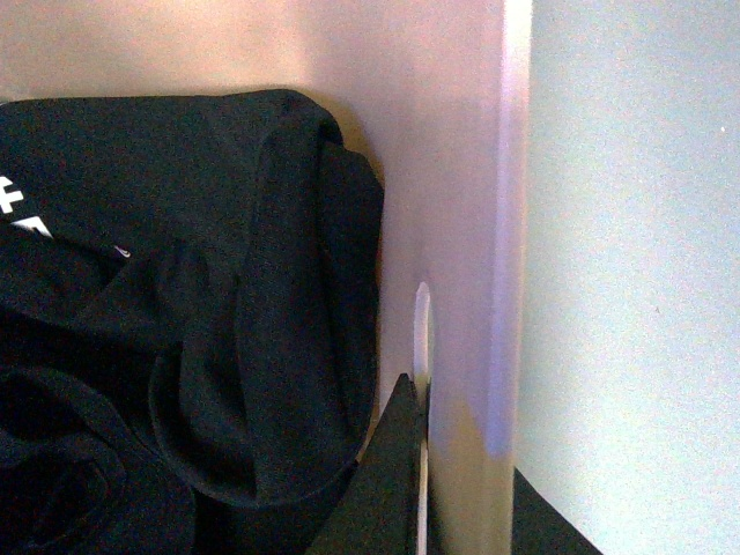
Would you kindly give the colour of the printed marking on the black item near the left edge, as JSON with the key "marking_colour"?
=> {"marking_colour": "white"}
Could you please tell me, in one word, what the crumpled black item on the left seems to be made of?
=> Fabric
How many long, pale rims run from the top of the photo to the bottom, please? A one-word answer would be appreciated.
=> One
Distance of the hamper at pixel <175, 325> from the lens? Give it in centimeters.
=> about 21.8 centimeters
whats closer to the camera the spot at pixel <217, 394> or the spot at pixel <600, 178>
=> the spot at pixel <217, 394>
